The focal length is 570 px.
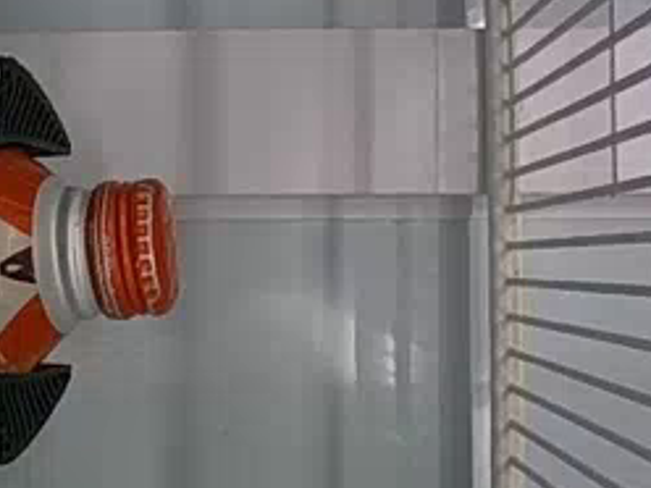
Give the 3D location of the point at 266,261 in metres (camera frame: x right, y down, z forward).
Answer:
(-0.032, 0.009, 0.298)

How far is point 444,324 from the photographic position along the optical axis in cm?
31.0

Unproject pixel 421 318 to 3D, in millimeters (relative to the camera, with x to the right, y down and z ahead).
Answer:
(49, 40, 309)

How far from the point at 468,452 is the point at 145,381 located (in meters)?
0.174

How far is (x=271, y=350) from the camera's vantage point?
0.299 m

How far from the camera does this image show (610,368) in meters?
0.319

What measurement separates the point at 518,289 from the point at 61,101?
24.1 cm

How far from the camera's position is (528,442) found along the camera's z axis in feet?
1.007

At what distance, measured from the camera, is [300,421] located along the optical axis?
30.0cm

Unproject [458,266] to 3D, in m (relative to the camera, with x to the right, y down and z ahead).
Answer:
(0.068, 0.012, 0.312)

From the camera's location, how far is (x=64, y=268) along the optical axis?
14.0 centimetres

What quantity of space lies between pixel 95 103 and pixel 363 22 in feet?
0.487

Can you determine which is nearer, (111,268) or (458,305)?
(111,268)

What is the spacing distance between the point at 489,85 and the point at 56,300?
0.233m

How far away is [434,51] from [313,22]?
6.6cm

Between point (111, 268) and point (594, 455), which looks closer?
point (111, 268)

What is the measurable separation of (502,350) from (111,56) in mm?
239

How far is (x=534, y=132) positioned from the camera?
281mm

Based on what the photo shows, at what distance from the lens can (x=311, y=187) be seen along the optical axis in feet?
0.943

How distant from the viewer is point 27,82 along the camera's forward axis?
0.493 ft
